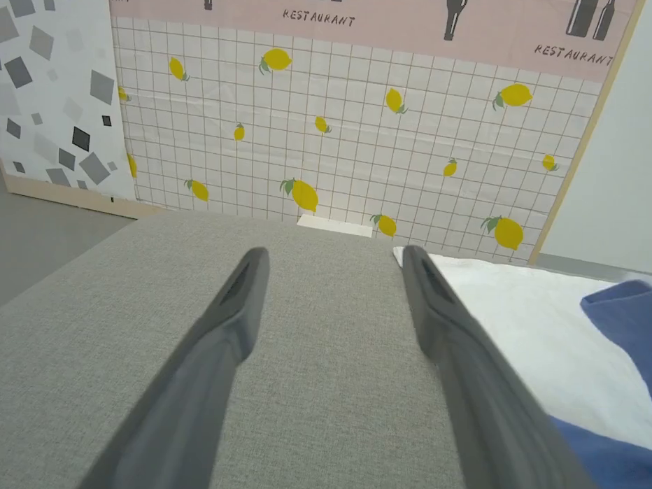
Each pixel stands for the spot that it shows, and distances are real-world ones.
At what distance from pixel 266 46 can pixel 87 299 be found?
764mm

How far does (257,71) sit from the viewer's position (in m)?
0.885

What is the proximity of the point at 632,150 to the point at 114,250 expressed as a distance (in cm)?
130.1

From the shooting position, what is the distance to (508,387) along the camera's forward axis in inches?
2.54

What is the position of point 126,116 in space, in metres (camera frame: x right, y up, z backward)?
(-0.605, 0.391, -1.015)

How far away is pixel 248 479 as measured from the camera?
0.216 m

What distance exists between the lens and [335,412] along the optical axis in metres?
0.258

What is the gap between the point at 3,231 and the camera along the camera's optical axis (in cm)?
109.0

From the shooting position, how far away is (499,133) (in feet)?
2.800

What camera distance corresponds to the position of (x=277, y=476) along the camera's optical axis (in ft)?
0.721

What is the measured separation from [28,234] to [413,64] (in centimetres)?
128.6

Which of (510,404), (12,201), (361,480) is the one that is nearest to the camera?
(510,404)

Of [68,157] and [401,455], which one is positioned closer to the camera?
[401,455]

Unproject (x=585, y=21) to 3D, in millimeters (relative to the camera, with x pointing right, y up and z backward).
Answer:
(574, 492, -713)

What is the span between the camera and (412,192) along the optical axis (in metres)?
0.969

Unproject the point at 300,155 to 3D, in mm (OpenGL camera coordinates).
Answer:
(-72, 257, -977)

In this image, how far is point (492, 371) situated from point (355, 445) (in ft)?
0.678

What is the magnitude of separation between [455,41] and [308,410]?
851mm

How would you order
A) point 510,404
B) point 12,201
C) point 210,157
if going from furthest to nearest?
point 12,201
point 210,157
point 510,404

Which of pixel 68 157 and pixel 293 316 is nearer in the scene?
pixel 293 316

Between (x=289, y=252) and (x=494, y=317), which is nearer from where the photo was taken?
(x=494, y=317)

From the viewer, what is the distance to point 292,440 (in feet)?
0.783

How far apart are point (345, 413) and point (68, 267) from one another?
0.353 m
